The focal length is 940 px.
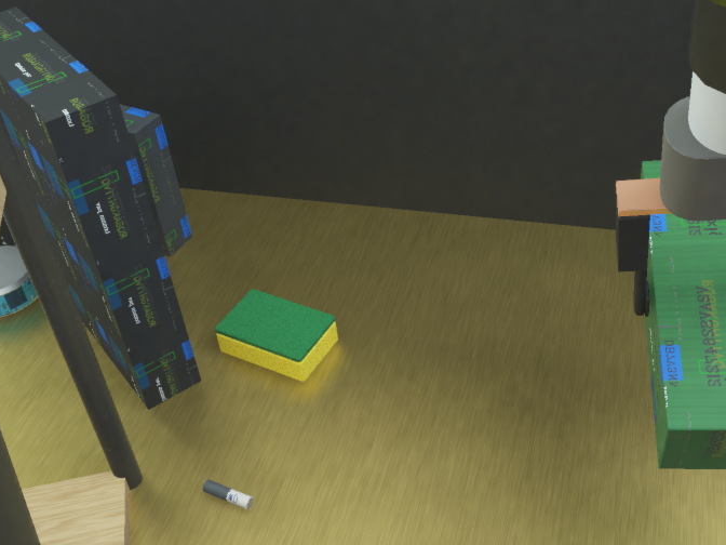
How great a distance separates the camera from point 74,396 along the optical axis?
0.886 m

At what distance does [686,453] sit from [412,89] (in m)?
0.510

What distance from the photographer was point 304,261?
100.6 cm

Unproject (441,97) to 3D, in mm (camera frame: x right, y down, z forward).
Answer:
(79, -177, 952)

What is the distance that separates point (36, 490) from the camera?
2.573 ft

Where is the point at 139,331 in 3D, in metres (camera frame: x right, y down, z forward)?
(-0.191, 0.050, 0.811)

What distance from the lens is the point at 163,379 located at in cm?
85.4

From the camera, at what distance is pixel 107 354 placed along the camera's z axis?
919 mm

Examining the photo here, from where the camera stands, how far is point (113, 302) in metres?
0.779

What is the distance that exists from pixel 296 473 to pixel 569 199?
416 mm

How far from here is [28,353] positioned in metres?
0.937

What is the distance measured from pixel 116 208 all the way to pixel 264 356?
0.214 metres

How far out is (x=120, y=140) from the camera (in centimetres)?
70.9

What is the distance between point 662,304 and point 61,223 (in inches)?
19.58

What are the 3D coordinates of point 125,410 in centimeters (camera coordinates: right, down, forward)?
(-21.7, 12.6, 86.6)

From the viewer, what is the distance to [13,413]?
2.874 feet
